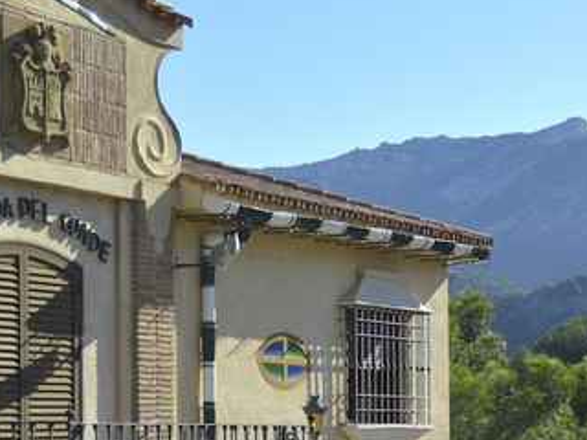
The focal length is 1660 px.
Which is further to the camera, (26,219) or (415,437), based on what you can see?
(415,437)

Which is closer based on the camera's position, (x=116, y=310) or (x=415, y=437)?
(x=116, y=310)

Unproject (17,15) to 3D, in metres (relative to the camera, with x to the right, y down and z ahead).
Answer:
(-2.12, -1.57, 12.90)

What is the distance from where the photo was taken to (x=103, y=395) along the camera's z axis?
44.4 ft

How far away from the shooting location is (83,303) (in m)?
13.4

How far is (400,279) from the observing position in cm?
1743

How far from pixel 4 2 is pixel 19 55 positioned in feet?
1.38

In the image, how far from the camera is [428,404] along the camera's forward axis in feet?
57.9

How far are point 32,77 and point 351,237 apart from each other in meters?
4.16

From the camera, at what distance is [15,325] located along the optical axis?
41.7 feet

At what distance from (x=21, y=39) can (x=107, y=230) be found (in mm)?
1805

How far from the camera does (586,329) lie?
2906 inches

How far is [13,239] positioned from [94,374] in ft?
4.71

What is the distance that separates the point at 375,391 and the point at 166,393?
3.43 m

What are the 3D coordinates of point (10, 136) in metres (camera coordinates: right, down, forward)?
(-2.15, -0.63, 12.69)

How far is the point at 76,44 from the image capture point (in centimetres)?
1345

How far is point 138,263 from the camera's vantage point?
1389 cm

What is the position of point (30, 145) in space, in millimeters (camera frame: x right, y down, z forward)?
(-2022, -570, 12866)

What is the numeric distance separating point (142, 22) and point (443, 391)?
5.94m

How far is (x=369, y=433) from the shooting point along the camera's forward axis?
16.4 meters
